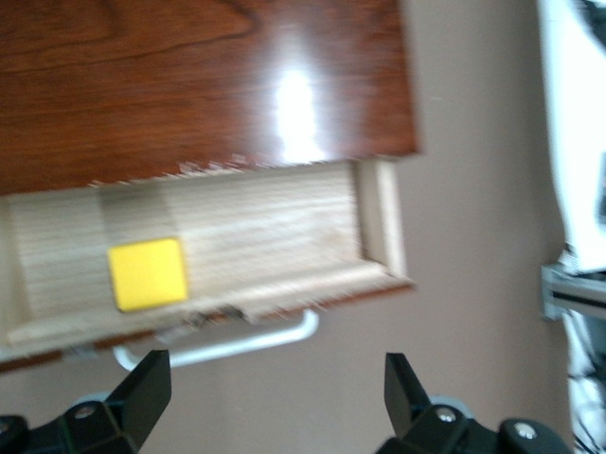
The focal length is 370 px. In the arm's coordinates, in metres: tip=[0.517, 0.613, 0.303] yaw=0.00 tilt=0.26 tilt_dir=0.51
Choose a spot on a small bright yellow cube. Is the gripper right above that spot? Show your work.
Small bright yellow cube: pixel (148, 269)
Spot straight below the gripper: (254, 309)
Gap right in the picture ≈ -0.083 m
Gap up in the picture ≈ 0.030 m
Picture right, in the arm's axes = (cos(yaw), sin(yaw)) = (cos(0.00), sin(0.00)) = (1.000, 0.000)
Picture up, in the arm's axes = (-sin(yaw), cos(yaw)) = (0.000, 1.000)
Move = gap right * picture right + gap up * picture up = -0.083 * (1.000, 0.000) + 0.030 * (0.000, 1.000) = (-0.083, 0.030) m
Target = tip + move = (0.517, 0.613) + (-0.083, 0.030) = (0.434, 0.643) m
Distance to move = sqrt((-0.083)^2 + 0.030^2) = 0.088 m
Lined up (within 0.02 m)? 0.088 >= 0.02, so no
